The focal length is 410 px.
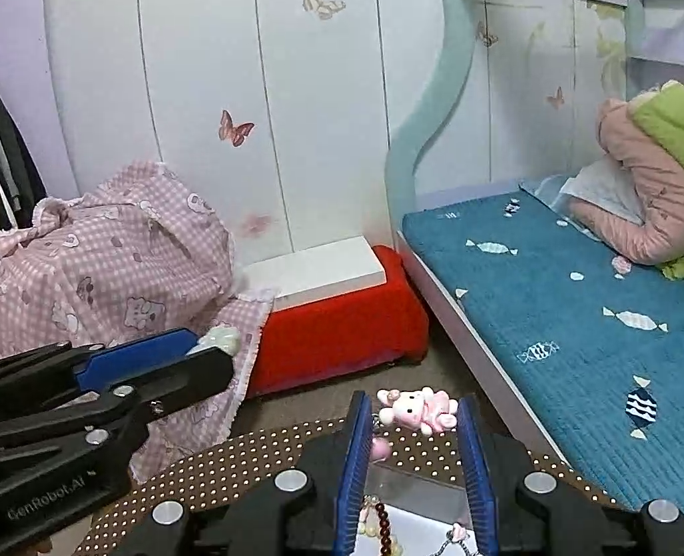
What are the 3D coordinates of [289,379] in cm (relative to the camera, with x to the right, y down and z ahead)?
(-18.1, 33.4, 134.1)

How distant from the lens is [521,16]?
3.958 feet

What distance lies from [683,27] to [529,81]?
2.415 ft

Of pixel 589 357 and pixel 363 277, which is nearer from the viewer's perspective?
pixel 589 357

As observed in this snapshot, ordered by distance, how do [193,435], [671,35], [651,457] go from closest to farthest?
[651,457]
[193,435]
[671,35]

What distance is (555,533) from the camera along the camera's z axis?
5.6 cm

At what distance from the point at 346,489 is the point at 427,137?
1.458 metres

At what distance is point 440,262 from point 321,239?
0.510m

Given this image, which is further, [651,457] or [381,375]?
[381,375]

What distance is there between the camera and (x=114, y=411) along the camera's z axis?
0.106 meters

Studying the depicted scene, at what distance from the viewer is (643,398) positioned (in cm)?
60.3

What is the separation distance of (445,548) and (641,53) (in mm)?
1929

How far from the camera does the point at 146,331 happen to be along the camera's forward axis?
89.5 cm

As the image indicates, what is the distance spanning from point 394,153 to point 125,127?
3.168 feet

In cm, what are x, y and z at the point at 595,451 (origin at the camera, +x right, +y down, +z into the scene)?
(41.7, 29.2, 55.1)

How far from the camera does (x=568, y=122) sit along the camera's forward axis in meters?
1.424

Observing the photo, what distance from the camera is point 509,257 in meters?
1.139

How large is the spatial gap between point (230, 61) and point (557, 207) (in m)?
1.260

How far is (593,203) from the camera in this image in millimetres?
1129

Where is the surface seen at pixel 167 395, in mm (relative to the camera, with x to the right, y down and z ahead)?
(-61, 38, 128)

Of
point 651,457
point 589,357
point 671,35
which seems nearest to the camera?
point 651,457

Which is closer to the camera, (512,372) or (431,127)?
(512,372)

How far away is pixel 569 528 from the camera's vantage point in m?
0.056
